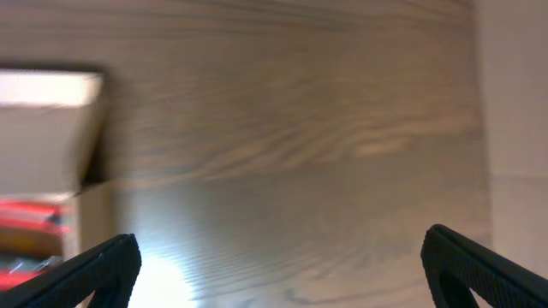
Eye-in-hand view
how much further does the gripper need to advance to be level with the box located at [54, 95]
253 millimeters

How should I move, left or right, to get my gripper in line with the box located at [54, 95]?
left

